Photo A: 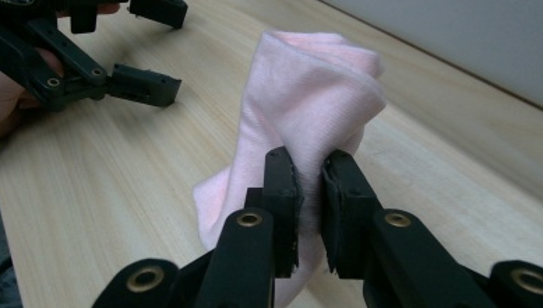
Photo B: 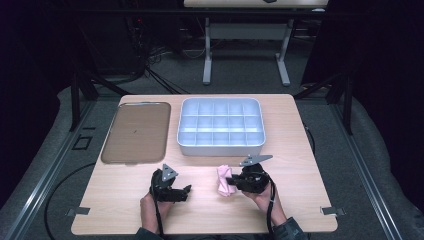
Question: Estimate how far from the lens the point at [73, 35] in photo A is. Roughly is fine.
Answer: about 294 mm

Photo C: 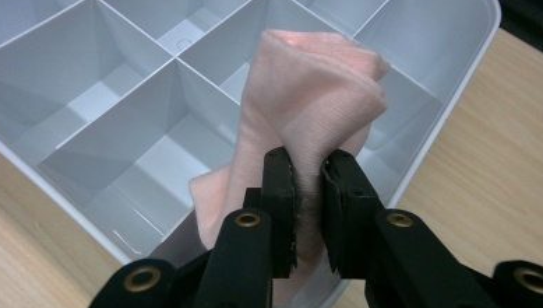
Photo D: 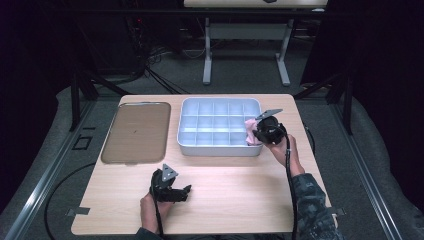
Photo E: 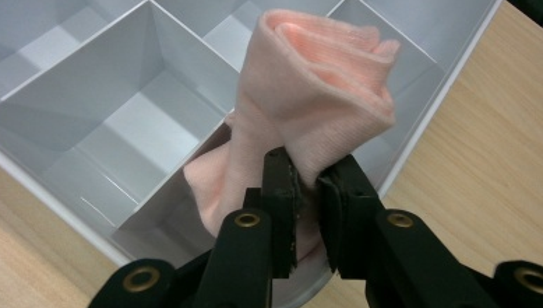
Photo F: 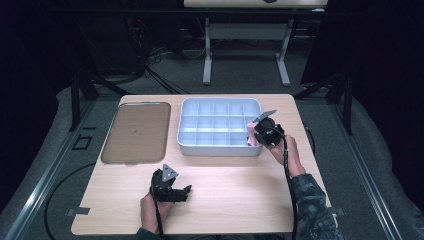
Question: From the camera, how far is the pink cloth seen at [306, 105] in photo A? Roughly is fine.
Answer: about 84 mm

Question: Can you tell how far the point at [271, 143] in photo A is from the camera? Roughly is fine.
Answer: about 97 mm

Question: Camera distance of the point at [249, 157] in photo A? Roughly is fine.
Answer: about 100 mm

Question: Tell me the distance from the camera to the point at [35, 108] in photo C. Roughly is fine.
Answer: about 178 mm

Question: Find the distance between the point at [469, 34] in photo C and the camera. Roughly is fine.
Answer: about 185 mm

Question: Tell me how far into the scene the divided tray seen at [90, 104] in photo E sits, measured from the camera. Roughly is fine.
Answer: about 148 mm

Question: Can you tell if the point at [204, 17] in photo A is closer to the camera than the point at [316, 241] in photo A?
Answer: no

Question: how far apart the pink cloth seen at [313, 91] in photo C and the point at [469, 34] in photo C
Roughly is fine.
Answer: about 162 mm

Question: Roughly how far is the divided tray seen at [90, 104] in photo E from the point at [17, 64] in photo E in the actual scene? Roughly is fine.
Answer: about 56 mm

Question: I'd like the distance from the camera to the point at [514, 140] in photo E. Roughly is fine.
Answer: about 224 mm

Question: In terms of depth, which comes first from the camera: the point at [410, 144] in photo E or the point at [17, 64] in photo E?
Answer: the point at [410, 144] in photo E

